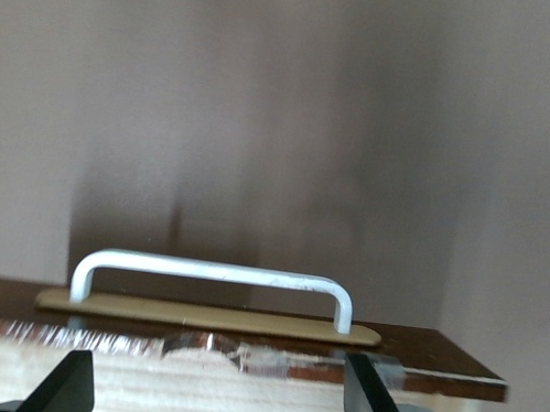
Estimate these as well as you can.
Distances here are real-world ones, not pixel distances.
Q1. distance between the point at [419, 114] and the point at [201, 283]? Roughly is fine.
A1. 0.26 metres

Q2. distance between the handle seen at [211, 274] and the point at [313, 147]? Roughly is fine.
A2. 0.18 metres

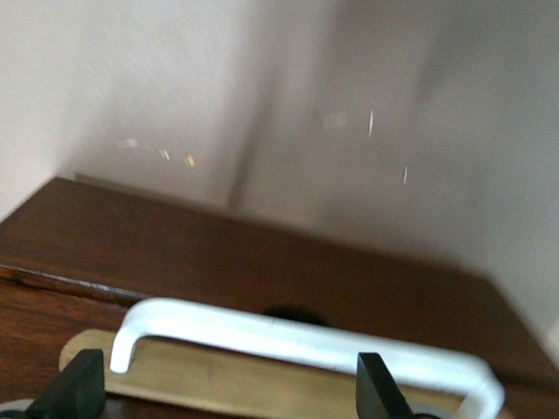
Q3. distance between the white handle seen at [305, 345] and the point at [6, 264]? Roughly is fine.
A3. 0.15 metres

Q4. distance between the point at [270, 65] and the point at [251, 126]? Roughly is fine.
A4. 0.04 metres

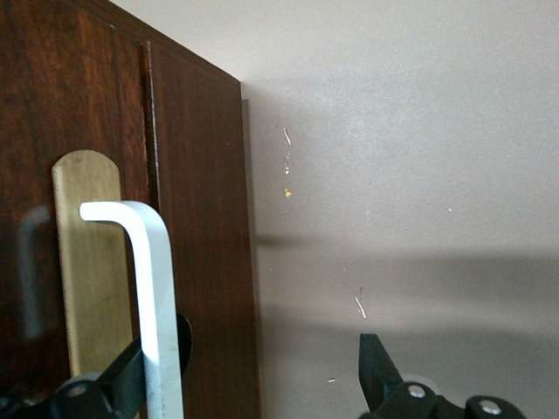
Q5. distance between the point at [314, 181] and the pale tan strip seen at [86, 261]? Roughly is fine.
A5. 0.17 metres

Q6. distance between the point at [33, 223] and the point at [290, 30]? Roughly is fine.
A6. 0.22 metres

